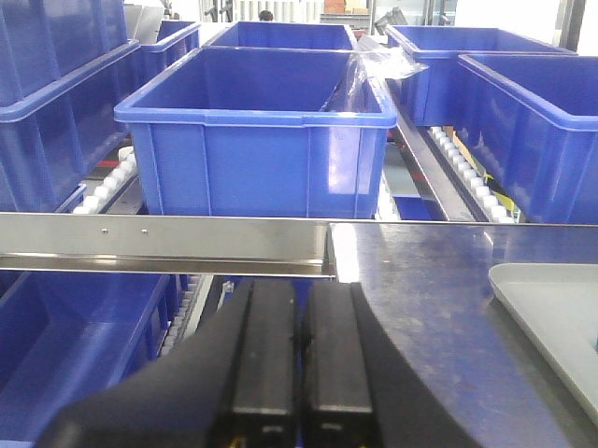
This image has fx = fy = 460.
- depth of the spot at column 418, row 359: 356 mm
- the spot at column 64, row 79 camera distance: 713 mm
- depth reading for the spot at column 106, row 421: 56 mm
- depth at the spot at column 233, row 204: 645 mm
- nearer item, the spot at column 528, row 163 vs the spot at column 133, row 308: The spot at column 528, row 163
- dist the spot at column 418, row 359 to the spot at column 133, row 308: 1035 mm
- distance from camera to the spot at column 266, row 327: 98 mm
